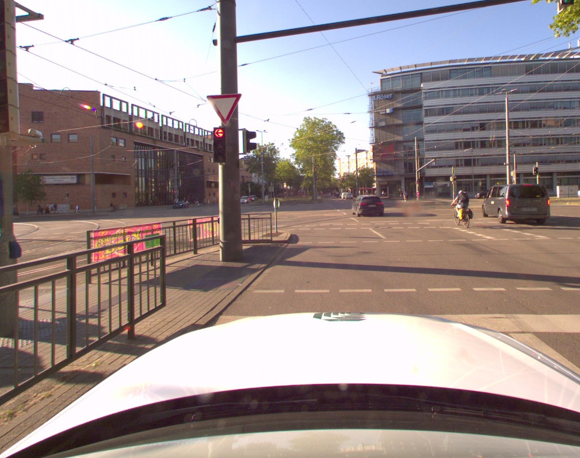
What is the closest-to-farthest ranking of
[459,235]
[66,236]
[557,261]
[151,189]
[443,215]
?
[557,261]
[459,235]
[66,236]
[443,215]
[151,189]

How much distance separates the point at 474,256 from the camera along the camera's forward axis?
7.07 m

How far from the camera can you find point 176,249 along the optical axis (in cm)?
1055

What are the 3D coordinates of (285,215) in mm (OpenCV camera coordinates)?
(-194, -1030, 24837)

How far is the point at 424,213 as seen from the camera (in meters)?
20.5

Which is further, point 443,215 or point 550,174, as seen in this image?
point 550,174

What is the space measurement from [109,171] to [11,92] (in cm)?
6366

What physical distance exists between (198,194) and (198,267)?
77228 mm

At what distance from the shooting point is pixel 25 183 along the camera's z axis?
52.3 metres

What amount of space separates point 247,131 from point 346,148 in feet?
83.9

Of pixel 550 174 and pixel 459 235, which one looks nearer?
pixel 459 235

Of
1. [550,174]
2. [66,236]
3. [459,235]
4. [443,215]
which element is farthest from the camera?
[550,174]

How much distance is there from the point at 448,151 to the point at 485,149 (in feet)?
21.3

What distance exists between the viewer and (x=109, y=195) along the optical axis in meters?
60.1

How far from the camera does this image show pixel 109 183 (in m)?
64.1

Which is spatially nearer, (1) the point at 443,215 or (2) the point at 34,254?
(2) the point at 34,254

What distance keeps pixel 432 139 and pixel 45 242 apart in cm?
5721

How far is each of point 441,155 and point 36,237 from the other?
5691 centimetres

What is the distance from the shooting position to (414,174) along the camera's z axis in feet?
191

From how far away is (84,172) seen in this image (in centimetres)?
5775

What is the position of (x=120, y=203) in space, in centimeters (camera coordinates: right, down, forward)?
(-3011, -492, 6255)

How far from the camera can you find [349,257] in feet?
25.5

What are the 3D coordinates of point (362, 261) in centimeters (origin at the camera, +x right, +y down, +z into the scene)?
(170, 74, 720)
